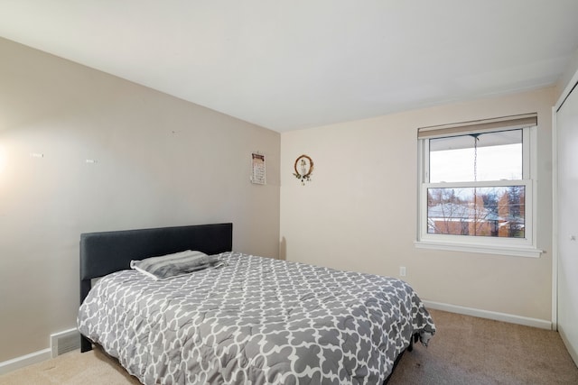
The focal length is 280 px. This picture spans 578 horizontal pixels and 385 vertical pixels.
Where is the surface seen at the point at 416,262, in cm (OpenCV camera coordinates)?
(149, 82, 330)

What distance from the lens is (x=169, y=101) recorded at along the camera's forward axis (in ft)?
9.60

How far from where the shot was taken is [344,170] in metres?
3.81

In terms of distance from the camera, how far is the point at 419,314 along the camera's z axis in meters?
2.13

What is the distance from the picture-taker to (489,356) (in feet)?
7.21

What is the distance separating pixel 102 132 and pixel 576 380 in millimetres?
4017

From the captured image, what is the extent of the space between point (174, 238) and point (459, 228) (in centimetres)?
308

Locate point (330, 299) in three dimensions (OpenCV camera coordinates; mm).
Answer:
(262, 671, 1760)

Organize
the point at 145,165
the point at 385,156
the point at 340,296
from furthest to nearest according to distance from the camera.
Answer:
the point at 385,156, the point at 145,165, the point at 340,296

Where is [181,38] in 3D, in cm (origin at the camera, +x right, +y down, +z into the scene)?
(-73, -105, 192)

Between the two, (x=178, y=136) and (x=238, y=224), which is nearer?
(x=178, y=136)

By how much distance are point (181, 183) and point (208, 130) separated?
2.38 feet

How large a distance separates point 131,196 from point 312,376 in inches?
89.3

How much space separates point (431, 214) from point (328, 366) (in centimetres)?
267

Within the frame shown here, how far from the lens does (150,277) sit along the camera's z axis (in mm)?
2225

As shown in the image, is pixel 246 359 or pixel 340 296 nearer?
pixel 246 359

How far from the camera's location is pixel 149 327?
1685 millimetres

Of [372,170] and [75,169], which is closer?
[75,169]

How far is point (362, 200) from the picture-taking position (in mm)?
3658

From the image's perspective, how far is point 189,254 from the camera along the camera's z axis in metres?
2.62

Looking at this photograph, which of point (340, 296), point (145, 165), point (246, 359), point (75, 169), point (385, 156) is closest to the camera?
point (246, 359)

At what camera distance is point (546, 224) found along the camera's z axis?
8.67ft

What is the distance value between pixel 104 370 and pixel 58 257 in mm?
922
